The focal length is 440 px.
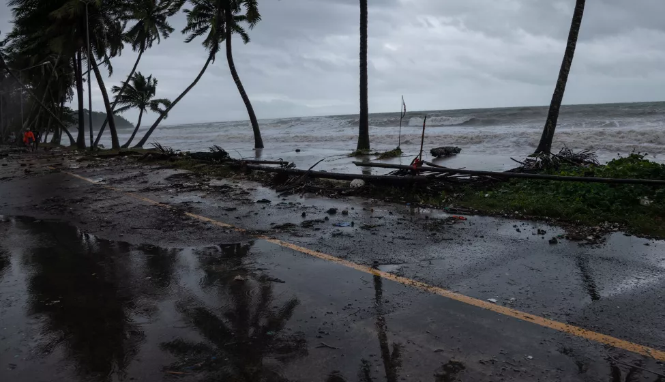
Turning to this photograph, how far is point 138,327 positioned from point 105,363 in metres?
0.49

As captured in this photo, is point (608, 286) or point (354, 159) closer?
point (608, 286)

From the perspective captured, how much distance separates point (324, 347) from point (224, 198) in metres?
6.09

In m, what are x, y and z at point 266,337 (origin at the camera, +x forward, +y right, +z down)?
(3.06, -0.46, 1.01)

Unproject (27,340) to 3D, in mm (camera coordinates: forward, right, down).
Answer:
(3066, -2113, 1038)

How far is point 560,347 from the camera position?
9.46 feet

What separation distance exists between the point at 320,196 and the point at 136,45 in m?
25.0

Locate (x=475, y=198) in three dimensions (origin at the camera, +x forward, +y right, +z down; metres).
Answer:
(7.43, 2.40, 0.12)

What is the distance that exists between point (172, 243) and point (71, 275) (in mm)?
1296

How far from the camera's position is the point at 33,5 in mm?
25156

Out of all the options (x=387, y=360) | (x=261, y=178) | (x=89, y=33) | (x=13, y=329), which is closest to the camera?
(x=387, y=360)

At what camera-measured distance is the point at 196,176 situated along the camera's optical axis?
11.7m

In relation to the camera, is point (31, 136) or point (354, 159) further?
point (31, 136)

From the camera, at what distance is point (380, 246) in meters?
5.21

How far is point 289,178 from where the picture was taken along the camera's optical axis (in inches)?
385

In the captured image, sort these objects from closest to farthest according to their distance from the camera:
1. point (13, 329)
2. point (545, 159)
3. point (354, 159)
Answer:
1. point (13, 329)
2. point (545, 159)
3. point (354, 159)

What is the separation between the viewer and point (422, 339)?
3.00m

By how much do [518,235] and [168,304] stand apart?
4.15 meters

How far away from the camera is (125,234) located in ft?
19.8

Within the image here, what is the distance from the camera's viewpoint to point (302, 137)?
34219mm

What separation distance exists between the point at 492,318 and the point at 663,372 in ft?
3.40

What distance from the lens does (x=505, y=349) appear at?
286 cm

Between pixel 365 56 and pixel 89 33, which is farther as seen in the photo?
pixel 89 33
